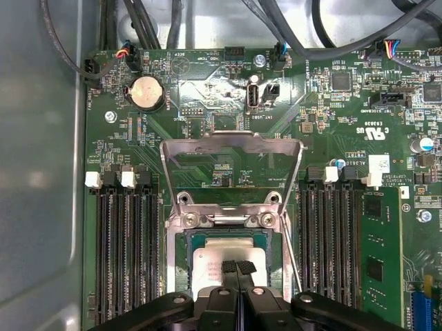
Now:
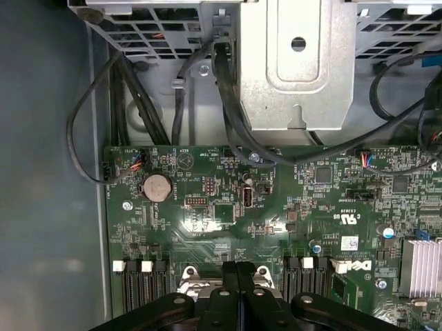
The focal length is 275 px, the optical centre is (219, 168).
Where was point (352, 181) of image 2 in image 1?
[375, 88]
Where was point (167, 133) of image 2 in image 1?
[162, 47]
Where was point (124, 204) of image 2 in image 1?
[107, 114]
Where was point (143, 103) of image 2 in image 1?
[137, 9]
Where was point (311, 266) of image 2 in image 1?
[335, 179]
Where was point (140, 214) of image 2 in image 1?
[125, 127]
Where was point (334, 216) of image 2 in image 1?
[357, 130]
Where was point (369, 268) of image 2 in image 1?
[406, 196]
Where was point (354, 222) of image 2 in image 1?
[382, 137]
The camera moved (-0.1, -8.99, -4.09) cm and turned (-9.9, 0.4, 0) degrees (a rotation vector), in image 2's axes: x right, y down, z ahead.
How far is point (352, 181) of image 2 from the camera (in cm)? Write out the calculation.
Match in image 1: (375, 88)
Lens distortion: small
Without the rotation = (375, 88) rotated by (9.9, -0.4, 0) degrees = (383, 34)
Parallax in y = 34 - 181 = -147 px
Pixels from centre = 34 - 168 = -134 px
Depth = (focal length * move down - pixels from centre * move ahead) / parallax = (275 * (-8.99) - (-134) * (-4.09)) / (-147) = (-2472.25 - 548.06) / (-147) = -3020.31 / (-147) = 20.5 cm
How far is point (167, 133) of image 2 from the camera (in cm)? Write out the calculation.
Match in image 1: (162, 47)
Lens distortion: small
Without the rotation = (162, 47) rotated by (9.9, -0.4, 0) degrees = (154, -15)
Parallax in y = -15 - 133 = -148 px
Pixels from centre = -15 - 168 = -183 px
Depth = (focal length * move down - pixels from centre * move ahead) / parallax = (275 * (-8.99) - (-183) * (-4.09)) / (-148) = (-2472.25 - 748.47) / (-148) = -3220.72 / (-148) = 21.8 cm
